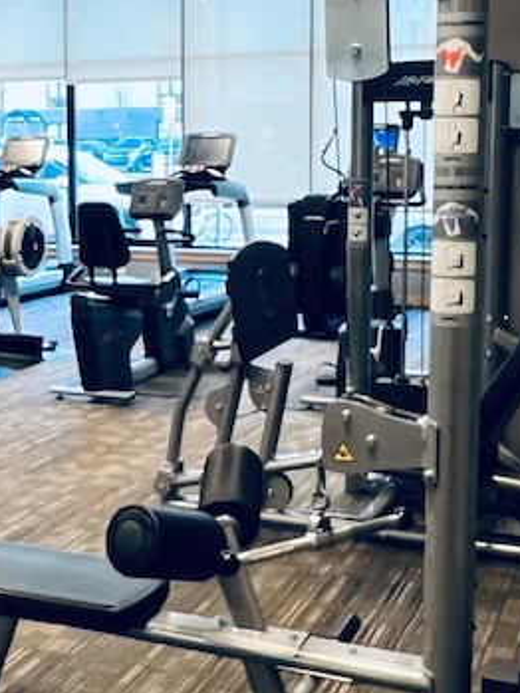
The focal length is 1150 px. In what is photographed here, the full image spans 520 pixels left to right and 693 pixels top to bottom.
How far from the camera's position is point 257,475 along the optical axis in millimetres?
2146

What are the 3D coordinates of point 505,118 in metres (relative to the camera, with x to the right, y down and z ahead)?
(0.75, -0.71, 3.66)

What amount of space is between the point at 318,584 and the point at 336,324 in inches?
44.6

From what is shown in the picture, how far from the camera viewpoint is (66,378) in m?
6.19

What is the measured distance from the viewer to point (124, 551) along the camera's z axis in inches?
78.7

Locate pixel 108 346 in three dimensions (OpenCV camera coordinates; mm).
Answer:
(-749, -1, 5654)

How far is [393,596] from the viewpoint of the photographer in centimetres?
326

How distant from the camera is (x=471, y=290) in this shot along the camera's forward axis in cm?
186

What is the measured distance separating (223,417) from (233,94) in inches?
263

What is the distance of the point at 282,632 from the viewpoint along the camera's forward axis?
218 centimetres

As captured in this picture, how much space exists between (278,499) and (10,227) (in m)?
4.46

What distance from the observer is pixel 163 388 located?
5.90 meters

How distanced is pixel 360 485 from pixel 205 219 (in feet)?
19.9

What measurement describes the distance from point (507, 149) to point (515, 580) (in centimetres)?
142

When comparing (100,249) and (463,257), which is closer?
(463,257)

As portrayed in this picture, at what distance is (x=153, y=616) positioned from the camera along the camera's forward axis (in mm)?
2207

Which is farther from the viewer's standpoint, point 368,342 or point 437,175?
point 368,342

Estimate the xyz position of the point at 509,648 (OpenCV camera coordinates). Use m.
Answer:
(0.59, 0.72, 2.94)

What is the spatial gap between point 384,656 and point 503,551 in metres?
1.60

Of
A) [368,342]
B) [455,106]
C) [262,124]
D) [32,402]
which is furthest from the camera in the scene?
[262,124]

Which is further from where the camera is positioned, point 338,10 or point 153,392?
point 153,392

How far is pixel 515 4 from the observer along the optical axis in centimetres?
387

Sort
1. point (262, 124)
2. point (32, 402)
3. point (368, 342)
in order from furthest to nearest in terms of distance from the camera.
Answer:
1. point (262, 124)
2. point (32, 402)
3. point (368, 342)
